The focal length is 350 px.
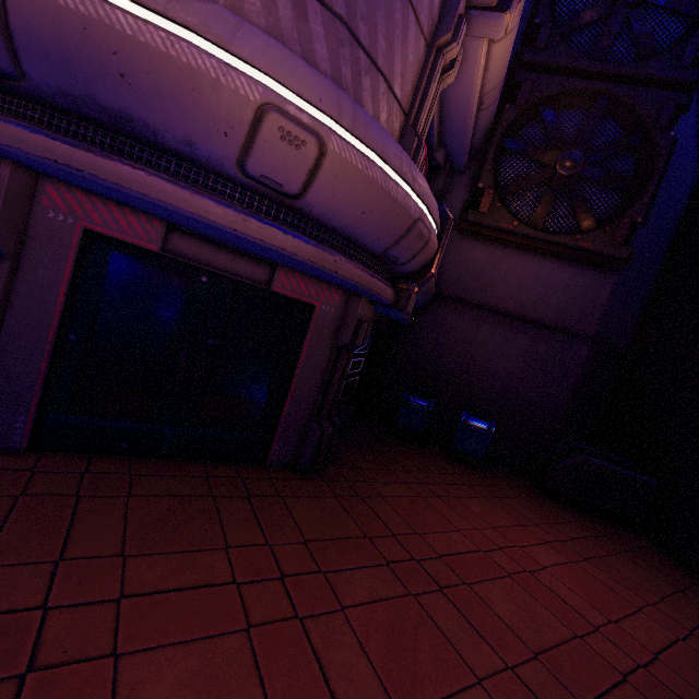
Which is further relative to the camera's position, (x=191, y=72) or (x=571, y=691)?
(x=571, y=691)

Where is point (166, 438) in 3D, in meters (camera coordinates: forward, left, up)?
(4.65, 2.44, -1.18)

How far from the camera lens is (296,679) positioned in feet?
8.10

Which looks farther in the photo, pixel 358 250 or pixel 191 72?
pixel 358 250

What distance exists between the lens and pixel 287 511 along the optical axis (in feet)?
14.4

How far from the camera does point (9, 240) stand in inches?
133

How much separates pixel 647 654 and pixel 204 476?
5.57 metres

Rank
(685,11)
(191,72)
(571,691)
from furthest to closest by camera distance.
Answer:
(685,11) > (571,691) > (191,72)

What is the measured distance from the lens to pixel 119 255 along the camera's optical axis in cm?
399

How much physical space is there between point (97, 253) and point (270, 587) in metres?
3.88

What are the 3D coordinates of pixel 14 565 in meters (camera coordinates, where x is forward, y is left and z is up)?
(2.62, 2.51, -1.62)

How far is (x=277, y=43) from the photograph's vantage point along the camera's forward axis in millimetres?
2969

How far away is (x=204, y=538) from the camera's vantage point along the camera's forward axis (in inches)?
138

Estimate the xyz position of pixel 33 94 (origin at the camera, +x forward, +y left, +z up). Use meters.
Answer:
(2.79, 2.52, 2.04)

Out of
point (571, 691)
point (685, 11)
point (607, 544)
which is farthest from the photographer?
point (685, 11)

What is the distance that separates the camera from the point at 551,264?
9.68 metres

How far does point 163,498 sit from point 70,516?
33.0 inches

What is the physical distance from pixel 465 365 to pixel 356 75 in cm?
782

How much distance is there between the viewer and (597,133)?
8.98 metres

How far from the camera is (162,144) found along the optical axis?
2.98m

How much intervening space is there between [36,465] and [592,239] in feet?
36.9

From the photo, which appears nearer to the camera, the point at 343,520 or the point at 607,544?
the point at 343,520

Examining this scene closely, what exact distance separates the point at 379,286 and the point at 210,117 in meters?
2.66
